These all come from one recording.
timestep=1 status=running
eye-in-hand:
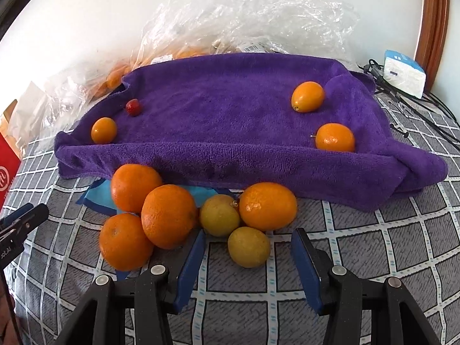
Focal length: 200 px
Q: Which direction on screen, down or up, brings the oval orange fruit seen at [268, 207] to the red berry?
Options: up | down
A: up
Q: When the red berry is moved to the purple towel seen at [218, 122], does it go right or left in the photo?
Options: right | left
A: right
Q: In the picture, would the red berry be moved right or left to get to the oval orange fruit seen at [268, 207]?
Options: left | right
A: right
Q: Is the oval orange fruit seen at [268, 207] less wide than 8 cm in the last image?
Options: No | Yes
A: Yes
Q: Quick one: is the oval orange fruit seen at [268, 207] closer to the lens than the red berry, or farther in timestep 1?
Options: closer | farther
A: closer
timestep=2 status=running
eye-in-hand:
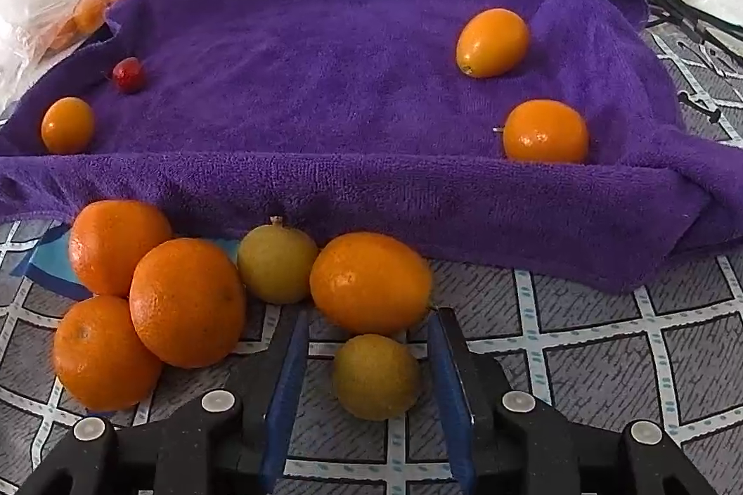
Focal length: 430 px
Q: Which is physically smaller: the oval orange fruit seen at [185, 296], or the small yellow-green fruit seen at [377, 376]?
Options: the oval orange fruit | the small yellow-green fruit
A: the small yellow-green fruit
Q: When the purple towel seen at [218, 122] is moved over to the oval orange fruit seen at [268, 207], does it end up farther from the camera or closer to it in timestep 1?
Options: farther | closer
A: closer
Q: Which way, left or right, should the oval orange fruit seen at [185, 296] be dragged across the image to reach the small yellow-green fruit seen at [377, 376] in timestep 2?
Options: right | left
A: right
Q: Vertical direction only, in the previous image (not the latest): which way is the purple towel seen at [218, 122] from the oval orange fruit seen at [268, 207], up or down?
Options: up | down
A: up
